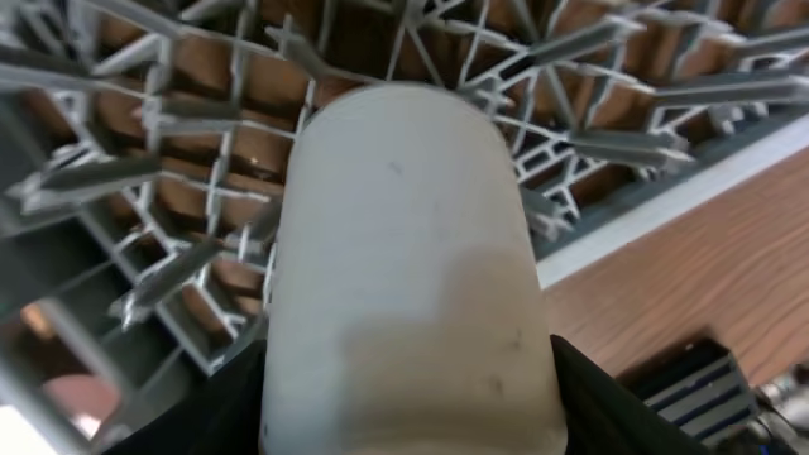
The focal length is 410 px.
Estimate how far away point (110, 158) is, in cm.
21.6
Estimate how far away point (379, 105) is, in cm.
10.1
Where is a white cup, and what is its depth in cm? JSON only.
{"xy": [405, 254], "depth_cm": 7.7}
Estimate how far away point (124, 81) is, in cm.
20.9
